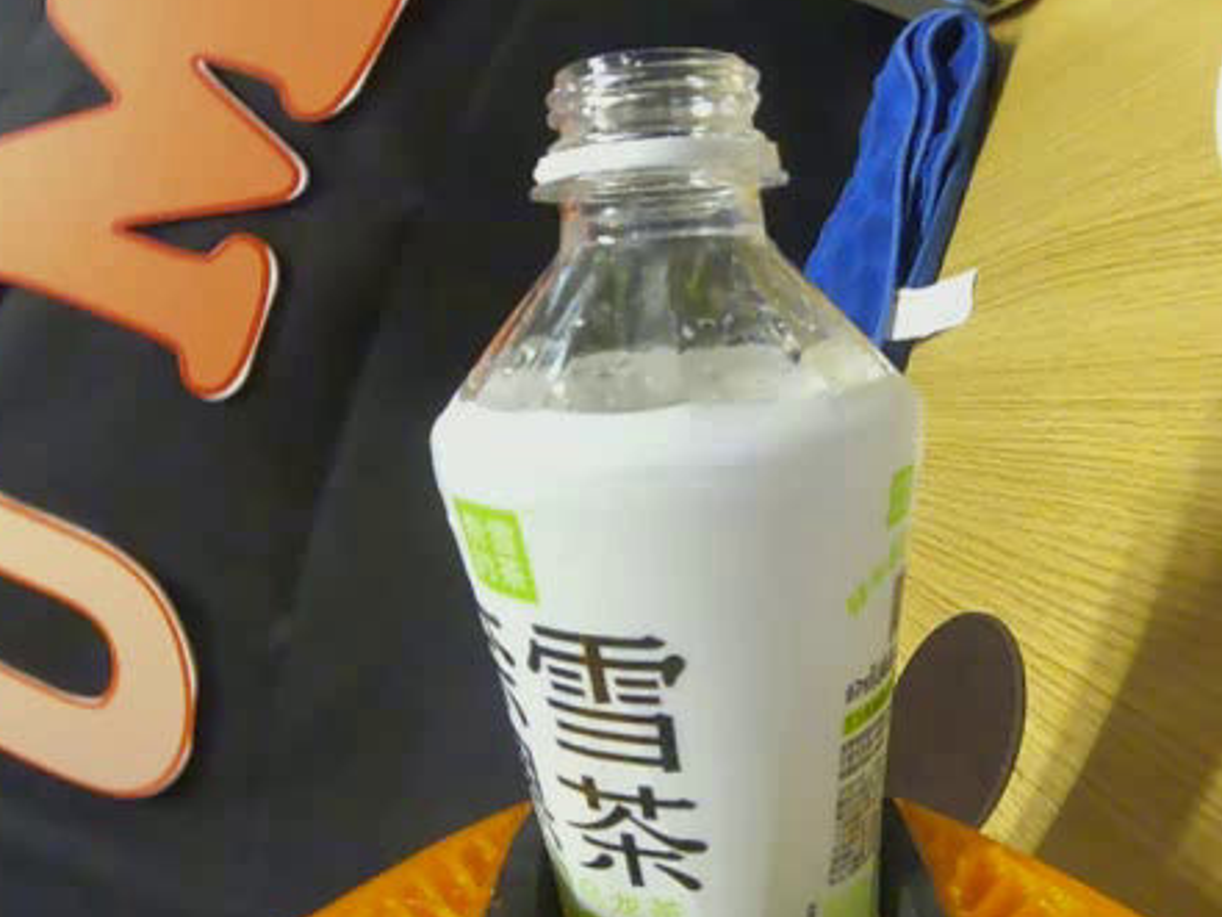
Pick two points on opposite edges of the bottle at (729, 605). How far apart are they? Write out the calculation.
True size: about 4.7 cm
Opposite edges: (473, 589), (899, 617)
Size in the image = sqrt((899 - 473)^2 + (617 - 589)^2) = 427 px
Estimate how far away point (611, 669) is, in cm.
8.8
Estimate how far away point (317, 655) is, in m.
0.54
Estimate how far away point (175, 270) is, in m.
0.49
